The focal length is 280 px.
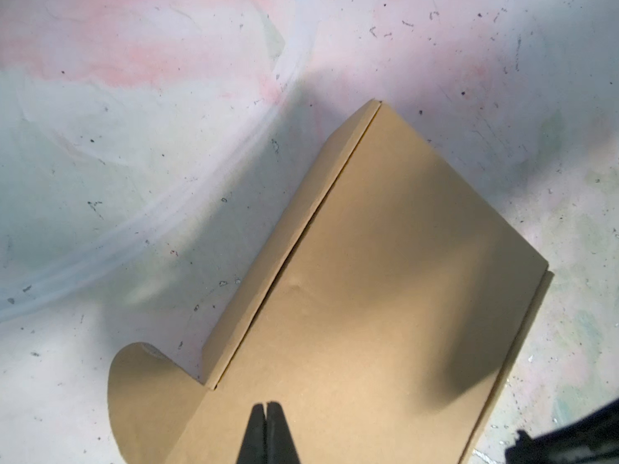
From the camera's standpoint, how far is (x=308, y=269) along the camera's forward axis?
13.4 centimetres

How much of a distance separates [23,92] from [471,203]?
9.82 inches

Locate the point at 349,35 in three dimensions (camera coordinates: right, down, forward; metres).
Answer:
(0.025, -0.127, 0.212)

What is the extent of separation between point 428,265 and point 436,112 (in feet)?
0.43

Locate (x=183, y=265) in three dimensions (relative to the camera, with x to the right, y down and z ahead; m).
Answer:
(-0.077, 0.019, 0.158)

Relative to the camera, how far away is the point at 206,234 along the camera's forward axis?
0.17 meters

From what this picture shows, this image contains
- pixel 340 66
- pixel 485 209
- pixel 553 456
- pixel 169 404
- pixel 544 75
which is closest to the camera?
pixel 169 404

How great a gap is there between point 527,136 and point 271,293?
269 mm

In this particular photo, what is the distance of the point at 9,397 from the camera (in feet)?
0.39

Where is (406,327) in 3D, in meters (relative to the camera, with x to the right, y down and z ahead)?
(0.049, 0.048, 0.154)

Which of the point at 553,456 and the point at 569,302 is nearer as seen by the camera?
the point at 553,456

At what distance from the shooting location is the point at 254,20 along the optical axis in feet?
0.61

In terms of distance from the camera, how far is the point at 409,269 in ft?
0.51

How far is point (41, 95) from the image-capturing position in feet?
0.44

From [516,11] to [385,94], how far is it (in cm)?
14.6

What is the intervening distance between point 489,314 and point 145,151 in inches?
8.56

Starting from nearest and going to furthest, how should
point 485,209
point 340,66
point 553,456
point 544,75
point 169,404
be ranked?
point 169,404, point 553,456, point 485,209, point 340,66, point 544,75

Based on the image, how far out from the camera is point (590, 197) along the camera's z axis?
0.31 metres

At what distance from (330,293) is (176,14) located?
17.6cm

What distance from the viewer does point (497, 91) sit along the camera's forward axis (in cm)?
26.6

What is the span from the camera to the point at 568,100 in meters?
0.30

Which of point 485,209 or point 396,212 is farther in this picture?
point 485,209

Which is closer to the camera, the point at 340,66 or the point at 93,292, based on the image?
the point at 93,292
